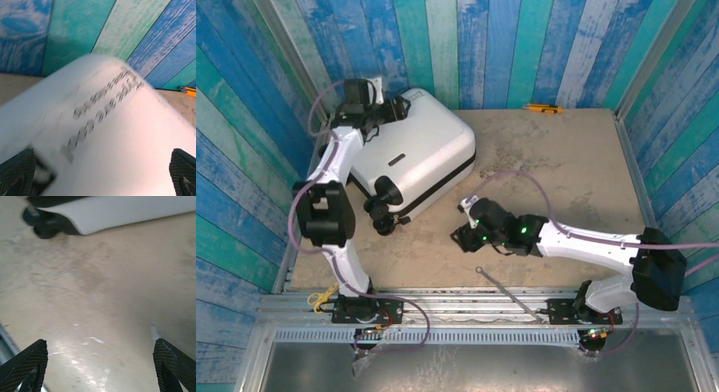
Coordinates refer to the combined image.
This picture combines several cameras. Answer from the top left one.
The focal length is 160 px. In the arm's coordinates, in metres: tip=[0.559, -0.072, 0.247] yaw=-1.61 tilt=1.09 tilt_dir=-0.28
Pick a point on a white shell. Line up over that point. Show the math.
White shell: at (104, 126)
Where the gripper would land: (89, 164)
Error right in the picture ≈ 0.012 m
Error up in the picture ≈ 0.029 m
Picture right, in the arm's axes = (cos(yaw), sin(yaw)) = (cos(-1.61), sin(-1.61)) = (-0.039, -0.999)
Picture up, in the arm's axes = (-sin(yaw), cos(yaw)) = (0.999, -0.039)
Move = error right × picture right + error up × picture up = 0.012 × (-0.039, -0.999) + 0.029 × (0.999, -0.039) = (0.029, -0.013) m
New position = tip + move = (0.559, -0.072) + (0.029, -0.013) = (0.588, -0.085) m
Distance to move = √(0.029² + (-0.013)²) = 0.032 m
Lined up to begin with (within 0.02 m)? 0.032 ≥ 0.02, so no
